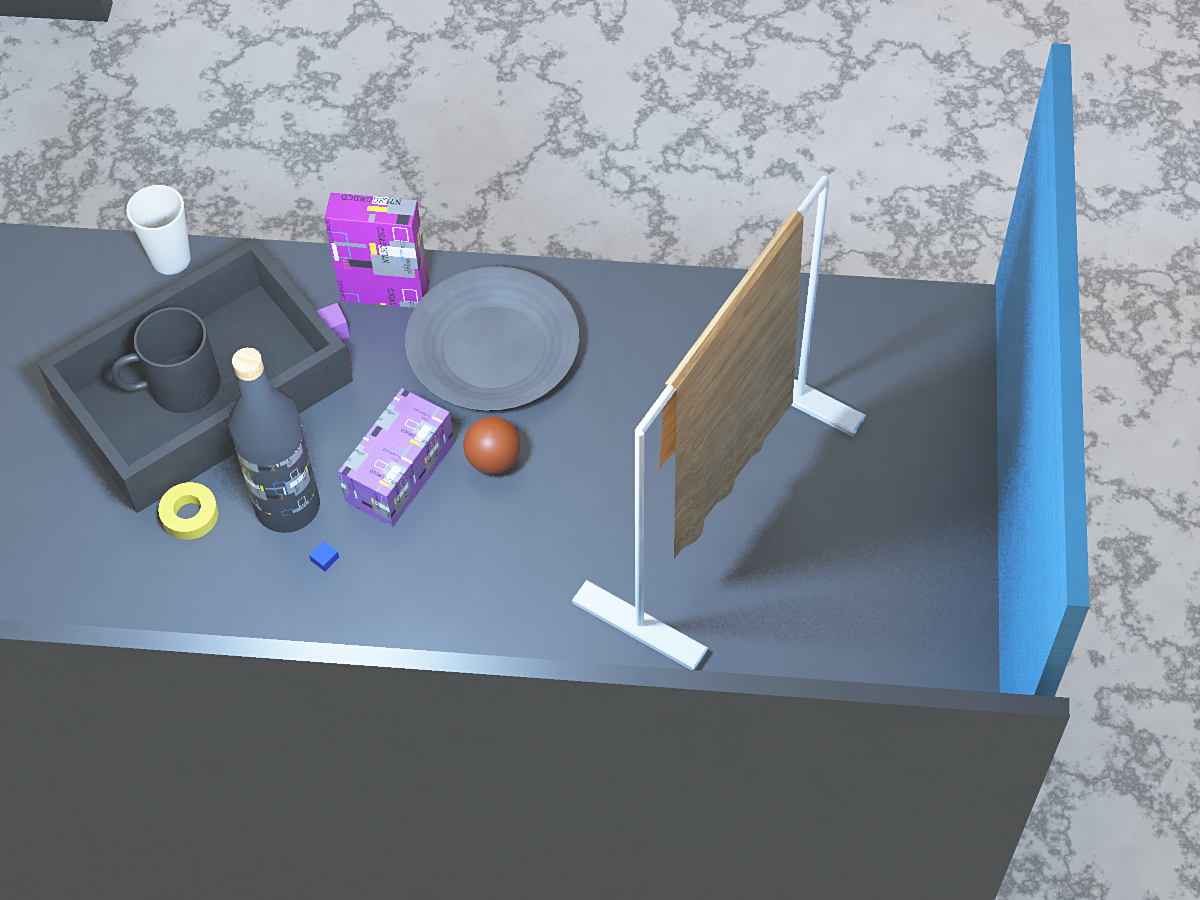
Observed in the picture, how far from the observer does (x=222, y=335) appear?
8.573ft

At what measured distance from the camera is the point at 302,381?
2511mm

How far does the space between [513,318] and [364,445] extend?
0.282 m

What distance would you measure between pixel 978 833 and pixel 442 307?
899mm

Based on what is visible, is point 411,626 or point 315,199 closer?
point 411,626

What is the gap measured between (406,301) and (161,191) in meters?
0.326

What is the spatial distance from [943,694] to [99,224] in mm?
2223

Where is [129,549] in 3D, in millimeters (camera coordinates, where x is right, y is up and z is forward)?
(-540, -114, 2463)

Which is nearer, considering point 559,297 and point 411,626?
point 411,626

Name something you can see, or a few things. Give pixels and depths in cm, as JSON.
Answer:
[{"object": "mug", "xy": [173, 361], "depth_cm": 259.0}, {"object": "cup", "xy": [161, 227], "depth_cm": 257.4}]

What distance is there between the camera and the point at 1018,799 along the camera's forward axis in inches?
85.66

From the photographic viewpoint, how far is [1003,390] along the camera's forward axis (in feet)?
8.184

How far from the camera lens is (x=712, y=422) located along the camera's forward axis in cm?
222.2

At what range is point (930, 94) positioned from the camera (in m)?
3.900

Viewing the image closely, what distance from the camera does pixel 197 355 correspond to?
2.482 meters

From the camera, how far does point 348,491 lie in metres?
2.461

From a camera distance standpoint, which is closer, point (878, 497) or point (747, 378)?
point (747, 378)

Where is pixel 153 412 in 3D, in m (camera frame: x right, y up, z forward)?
(-0.532, 0.045, 2.557)
